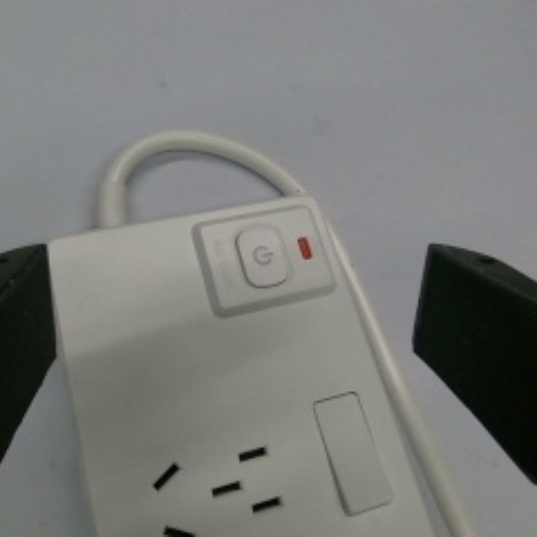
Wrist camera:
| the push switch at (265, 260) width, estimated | 1.4 cm |
